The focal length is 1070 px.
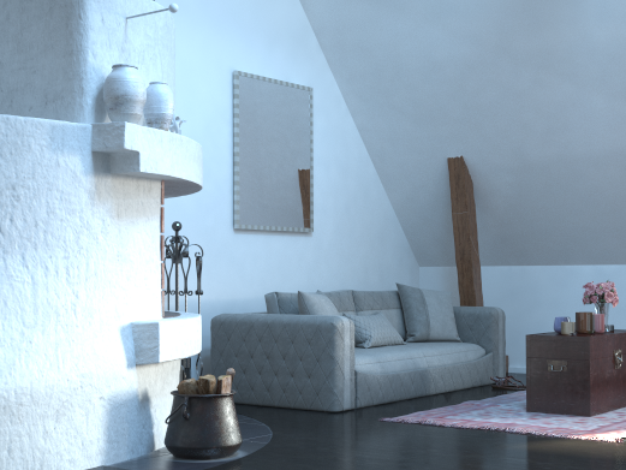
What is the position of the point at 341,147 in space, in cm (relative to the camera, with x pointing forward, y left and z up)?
(913, -25, 75)

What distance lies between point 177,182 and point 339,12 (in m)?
3.46

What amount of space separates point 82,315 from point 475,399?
11.4 feet

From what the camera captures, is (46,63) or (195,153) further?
(195,153)

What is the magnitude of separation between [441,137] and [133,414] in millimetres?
4584

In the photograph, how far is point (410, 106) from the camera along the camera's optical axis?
350 inches

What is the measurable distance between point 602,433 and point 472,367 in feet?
7.94

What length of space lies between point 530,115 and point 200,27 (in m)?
2.67

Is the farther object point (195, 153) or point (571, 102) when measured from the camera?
point (571, 102)

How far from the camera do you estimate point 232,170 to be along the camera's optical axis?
7971 mm

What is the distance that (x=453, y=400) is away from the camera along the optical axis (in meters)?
7.39

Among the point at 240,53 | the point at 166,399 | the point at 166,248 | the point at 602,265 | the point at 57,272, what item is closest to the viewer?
the point at 57,272

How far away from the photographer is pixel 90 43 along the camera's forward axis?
16.6ft

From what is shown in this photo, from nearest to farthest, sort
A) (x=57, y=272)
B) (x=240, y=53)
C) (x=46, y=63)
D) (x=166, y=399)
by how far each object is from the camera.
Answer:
(x=57, y=272)
(x=46, y=63)
(x=166, y=399)
(x=240, y=53)

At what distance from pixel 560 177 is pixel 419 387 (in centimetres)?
226

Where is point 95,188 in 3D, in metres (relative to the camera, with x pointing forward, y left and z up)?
(5.03, 1.03, 0.22)

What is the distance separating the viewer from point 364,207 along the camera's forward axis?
938 cm

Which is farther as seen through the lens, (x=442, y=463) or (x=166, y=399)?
(x=166, y=399)

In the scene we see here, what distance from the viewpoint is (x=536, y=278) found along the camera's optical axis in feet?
30.8

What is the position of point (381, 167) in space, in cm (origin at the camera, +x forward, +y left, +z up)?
(949, -61, 60)

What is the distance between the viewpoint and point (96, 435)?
16.0 feet

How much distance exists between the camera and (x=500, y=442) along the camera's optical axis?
18.2 feet

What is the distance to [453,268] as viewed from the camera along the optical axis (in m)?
9.89
